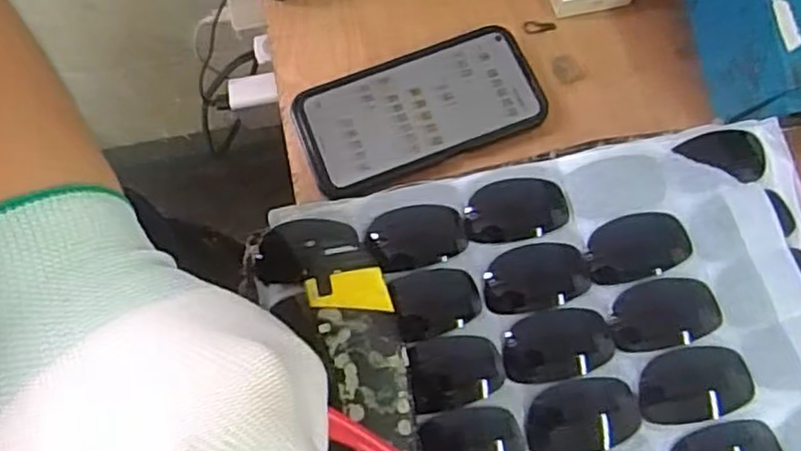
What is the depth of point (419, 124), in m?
0.485
